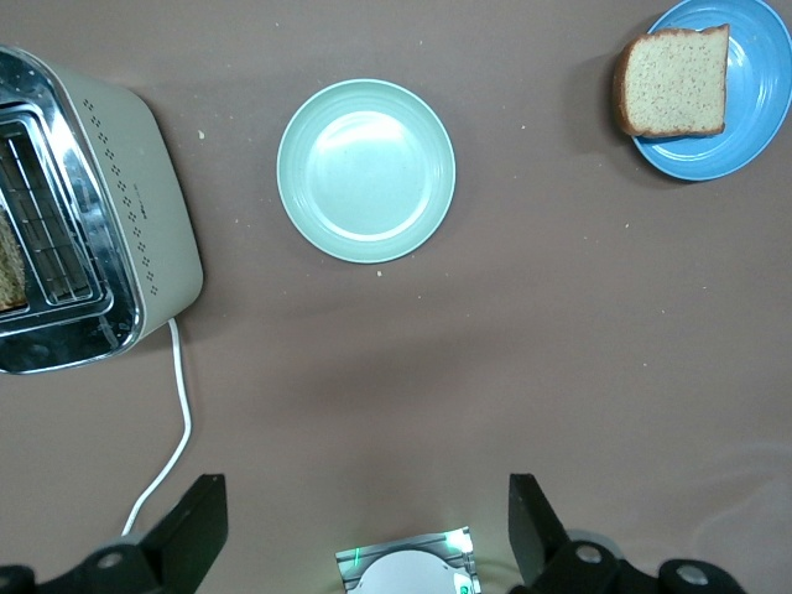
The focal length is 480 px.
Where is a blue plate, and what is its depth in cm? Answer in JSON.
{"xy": [760, 46], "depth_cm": 54.0}
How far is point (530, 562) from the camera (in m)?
0.123
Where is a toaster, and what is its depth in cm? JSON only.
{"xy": [92, 201], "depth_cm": 37.2}
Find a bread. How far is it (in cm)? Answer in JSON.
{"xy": [670, 79], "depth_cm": 51.5}
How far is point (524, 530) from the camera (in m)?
0.130
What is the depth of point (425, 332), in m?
0.611
